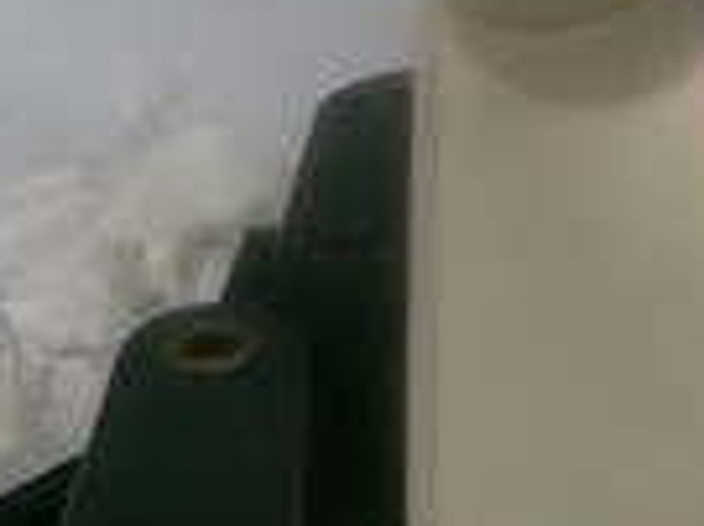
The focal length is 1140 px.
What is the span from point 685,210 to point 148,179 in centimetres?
11.3

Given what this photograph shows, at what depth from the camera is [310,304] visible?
0.267 ft

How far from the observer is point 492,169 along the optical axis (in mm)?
87

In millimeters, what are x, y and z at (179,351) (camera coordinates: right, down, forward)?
(-11, 5, 75)

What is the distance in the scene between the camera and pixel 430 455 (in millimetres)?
76

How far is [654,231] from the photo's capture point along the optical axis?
83 mm

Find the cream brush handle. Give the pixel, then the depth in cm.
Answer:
[602, 294], 8.0 cm

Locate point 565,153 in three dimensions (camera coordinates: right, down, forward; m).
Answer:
(0.017, -0.009, 0.087)

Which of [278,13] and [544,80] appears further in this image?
[278,13]

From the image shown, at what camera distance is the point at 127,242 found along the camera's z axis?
18.0 centimetres

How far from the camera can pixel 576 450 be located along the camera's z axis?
7.5 centimetres

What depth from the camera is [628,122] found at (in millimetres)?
88

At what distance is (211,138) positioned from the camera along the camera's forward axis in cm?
18.1

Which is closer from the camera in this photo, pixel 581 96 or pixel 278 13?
pixel 581 96

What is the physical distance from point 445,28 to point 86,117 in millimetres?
127

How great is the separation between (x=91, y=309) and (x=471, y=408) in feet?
0.37

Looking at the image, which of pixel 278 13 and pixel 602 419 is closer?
pixel 602 419
